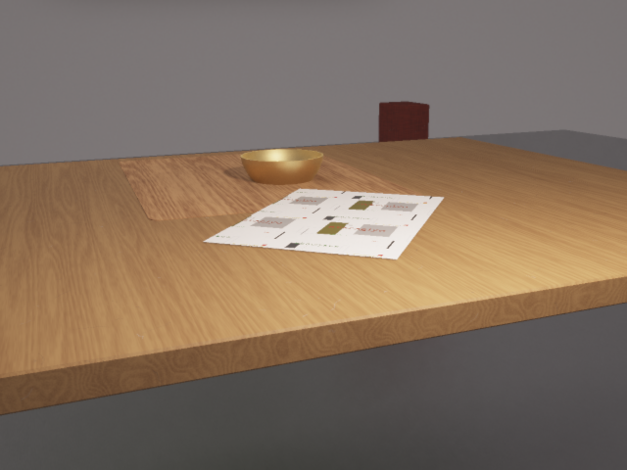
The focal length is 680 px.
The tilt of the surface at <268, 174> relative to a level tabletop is 63 deg.
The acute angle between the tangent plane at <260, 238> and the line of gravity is 90 deg.
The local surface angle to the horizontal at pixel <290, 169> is 70 deg.
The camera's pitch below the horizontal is 15 deg.
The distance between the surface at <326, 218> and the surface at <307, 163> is 21.7 centimetres.
